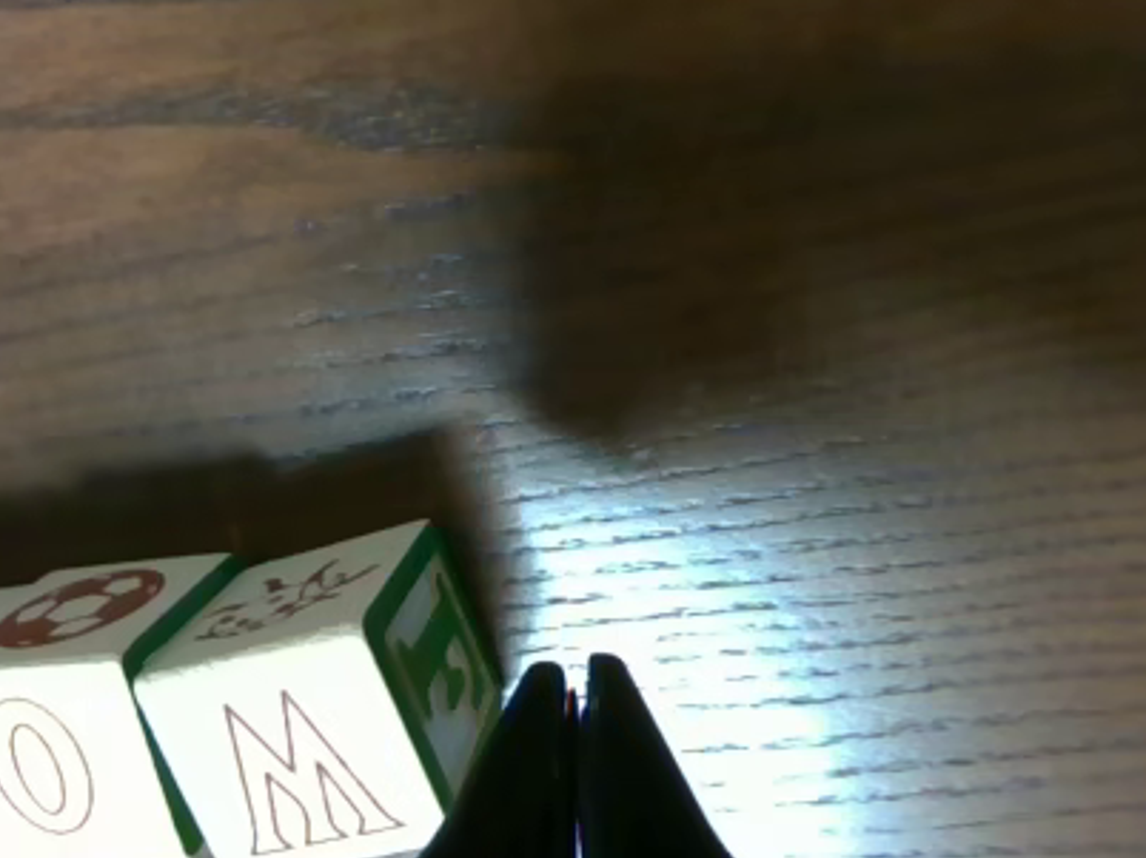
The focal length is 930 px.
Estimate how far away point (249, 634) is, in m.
0.107
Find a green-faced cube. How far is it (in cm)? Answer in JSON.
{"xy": [323, 691], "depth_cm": 10.2}
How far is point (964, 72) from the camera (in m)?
0.102
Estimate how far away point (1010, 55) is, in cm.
10.1
